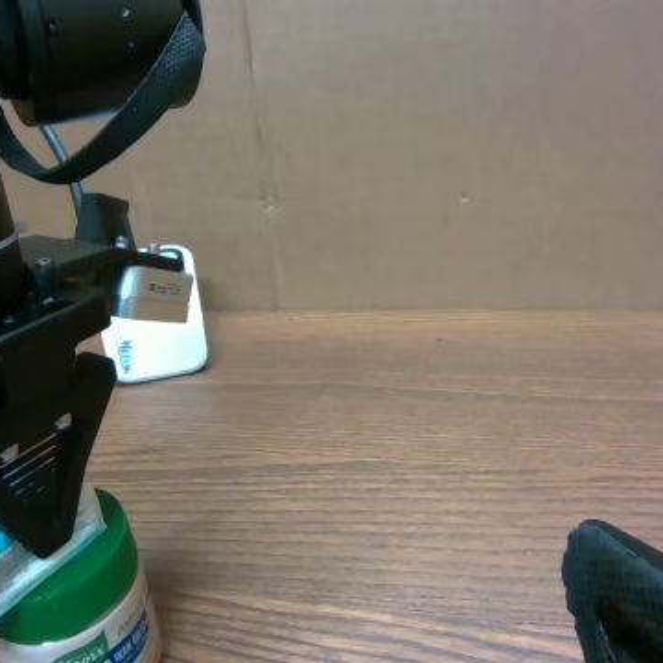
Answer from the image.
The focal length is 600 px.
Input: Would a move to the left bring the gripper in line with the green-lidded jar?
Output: Yes
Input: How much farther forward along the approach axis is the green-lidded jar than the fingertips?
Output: 8.9 cm
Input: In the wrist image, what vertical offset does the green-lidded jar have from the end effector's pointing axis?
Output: 12.5 cm down
